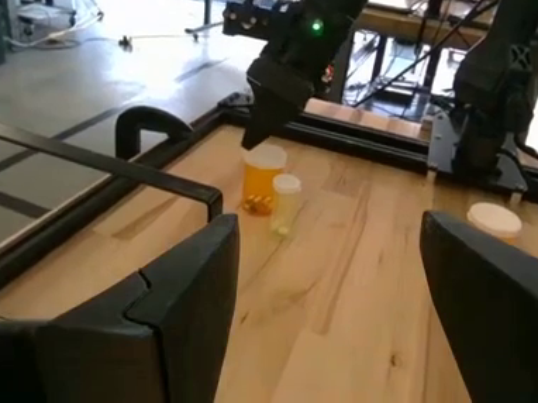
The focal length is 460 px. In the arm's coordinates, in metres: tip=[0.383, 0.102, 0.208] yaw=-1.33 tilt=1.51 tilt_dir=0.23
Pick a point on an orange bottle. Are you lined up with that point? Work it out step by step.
Orange bottle: pixel (259, 178)
Going straight down, the gripper lands: below the image
Error right in the image ≈ -0.019 m
Error up in the image ≈ 0.331 m
Image right, in the arm's axes = (cos(yaw), sin(yaw)) = (cos(-1.33), sin(-1.33)) = (0.238, -0.971)
Image up, in the arm's axes = (-sin(yaw), cos(yaw)) = (0.971, 0.238)
Move = error right · image right + error up · image up = -0.019 · (0.238, -0.971) + 0.331 · (0.971, 0.238) = (0.317, 0.097) m
Goal = tip + move = (0.383, 0.102) + (0.317, 0.097) = (0.700, 0.199) m
Length of the move = √(0.317² + 0.097²) = 0.332 m
Lined up (within 0.02 m)? 0.332 ≥ 0.02, so no
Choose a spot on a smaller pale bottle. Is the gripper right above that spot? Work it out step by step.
Smaller pale bottle: pixel (286, 200)
Going straight down, the gripper lands: below the image
Error right in the image ≈ 0.010 m
Error up in the image ≈ 0.295 m
Image right, in the arm's axes = (cos(yaw), sin(yaw)) = (cos(-1.33), sin(-1.33)) = (0.238, -0.971)
Image up, in the arm's axes = (-sin(yaw), cos(yaw)) = (0.971, 0.238)
Move = error right · image right + error up · image up = 0.010 · (0.238, -0.971) + 0.295 · (0.971, 0.238) = (0.289, 0.060) m
Goal = tip + move = (0.383, 0.102) + (0.289, 0.060) = (0.672, 0.162) m
Length of the move = √(0.289² + 0.060²) = 0.295 m
Lined up (within 0.02 m)? 0.295 ≥ 0.02, so no
